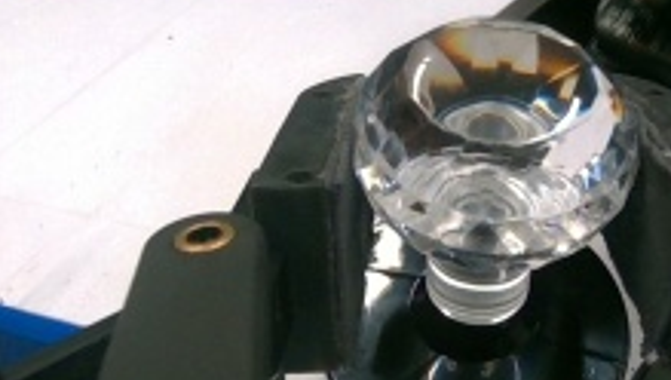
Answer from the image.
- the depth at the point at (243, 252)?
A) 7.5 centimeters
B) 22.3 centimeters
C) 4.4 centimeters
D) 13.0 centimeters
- A
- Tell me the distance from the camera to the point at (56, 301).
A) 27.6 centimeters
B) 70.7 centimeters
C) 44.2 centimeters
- A
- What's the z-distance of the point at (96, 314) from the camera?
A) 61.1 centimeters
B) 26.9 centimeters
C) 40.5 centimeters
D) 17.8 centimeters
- B
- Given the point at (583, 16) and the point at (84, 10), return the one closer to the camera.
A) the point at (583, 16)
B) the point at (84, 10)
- A
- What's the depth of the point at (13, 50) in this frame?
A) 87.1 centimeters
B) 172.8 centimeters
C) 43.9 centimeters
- C
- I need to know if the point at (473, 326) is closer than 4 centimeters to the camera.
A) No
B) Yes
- A
